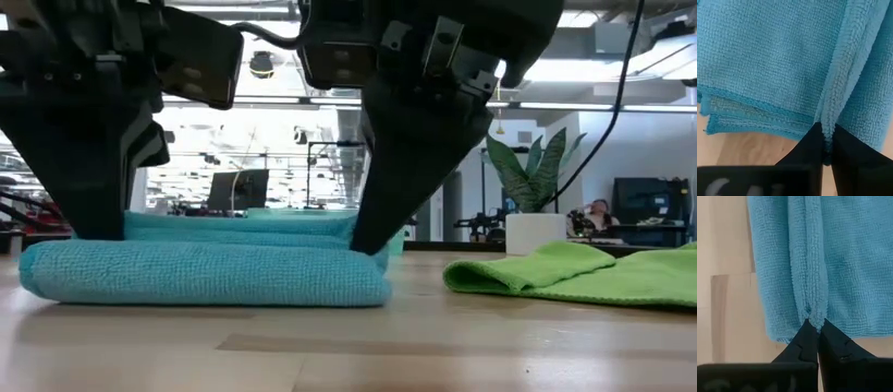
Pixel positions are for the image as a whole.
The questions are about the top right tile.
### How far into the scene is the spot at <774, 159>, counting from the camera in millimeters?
126

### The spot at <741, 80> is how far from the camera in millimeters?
110

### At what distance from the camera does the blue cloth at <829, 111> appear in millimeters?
97

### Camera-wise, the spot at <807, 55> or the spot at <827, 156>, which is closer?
spot at <827, 156>

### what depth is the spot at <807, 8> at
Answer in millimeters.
112

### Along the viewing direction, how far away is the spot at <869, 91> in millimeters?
109

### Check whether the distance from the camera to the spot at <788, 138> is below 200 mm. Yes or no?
Yes.

